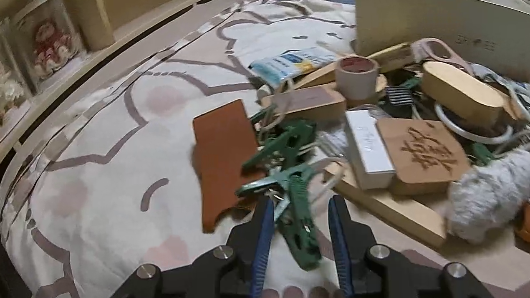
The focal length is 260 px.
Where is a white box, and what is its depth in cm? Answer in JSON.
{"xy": [372, 165], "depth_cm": 15.5}
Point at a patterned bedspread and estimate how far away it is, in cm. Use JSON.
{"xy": [105, 198], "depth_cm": 15.7}
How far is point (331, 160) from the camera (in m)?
0.182
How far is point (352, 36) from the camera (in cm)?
42.5
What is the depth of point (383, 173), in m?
0.152
